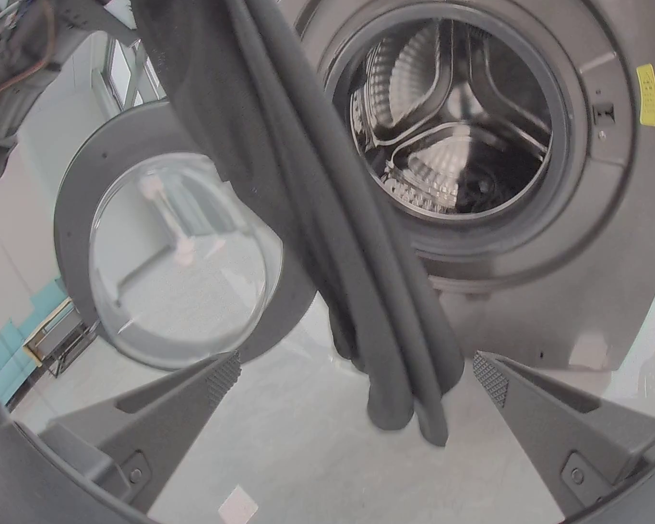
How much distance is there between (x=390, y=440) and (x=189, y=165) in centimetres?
58.5

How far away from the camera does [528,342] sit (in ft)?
1.108

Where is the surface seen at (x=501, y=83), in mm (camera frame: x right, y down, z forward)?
(327, -331, 327)

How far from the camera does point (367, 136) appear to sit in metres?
0.596

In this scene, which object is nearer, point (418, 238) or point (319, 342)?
point (418, 238)

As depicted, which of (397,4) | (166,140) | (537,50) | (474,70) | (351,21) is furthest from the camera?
(474,70)

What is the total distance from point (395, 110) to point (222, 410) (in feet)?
3.111

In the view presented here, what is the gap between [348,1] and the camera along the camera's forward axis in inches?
7.29

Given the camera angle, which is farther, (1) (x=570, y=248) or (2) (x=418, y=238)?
(2) (x=418, y=238)

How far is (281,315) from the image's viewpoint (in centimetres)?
43.5

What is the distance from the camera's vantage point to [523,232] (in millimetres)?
244

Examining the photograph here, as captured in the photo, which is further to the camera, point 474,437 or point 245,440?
point 245,440

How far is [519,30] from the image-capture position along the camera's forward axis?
0.395 feet

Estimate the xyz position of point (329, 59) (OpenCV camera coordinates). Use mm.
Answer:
(-2, -249, 248)

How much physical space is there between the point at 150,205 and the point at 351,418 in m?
0.551

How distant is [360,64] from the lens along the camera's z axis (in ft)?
0.890

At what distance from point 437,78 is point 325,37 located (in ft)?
0.968

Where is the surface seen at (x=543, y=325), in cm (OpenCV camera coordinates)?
(32.7, 11.0, 29.9)

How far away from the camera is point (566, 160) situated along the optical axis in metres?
0.167

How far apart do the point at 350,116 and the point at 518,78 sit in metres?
0.345

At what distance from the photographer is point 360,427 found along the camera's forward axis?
482mm

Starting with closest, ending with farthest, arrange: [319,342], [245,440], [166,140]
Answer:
1. [166,140]
2. [245,440]
3. [319,342]

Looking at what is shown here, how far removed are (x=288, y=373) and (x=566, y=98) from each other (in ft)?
2.641
